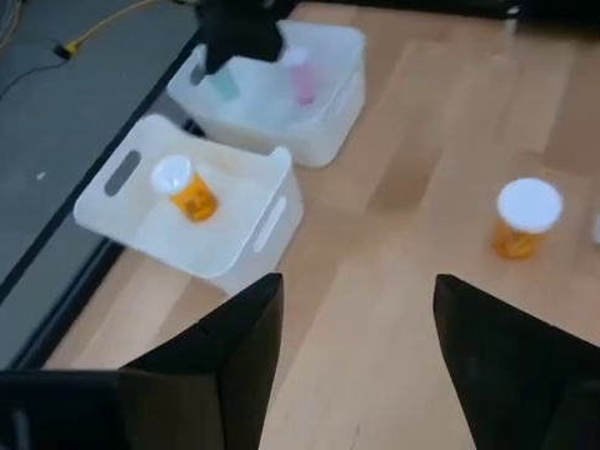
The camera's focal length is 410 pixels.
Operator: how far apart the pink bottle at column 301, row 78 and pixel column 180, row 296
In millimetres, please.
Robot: approx 279mm
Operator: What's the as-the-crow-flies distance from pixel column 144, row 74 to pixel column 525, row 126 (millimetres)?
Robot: Somewhere around 2231mm.
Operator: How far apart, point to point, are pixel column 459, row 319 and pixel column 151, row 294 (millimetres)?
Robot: The distance is about 398mm.
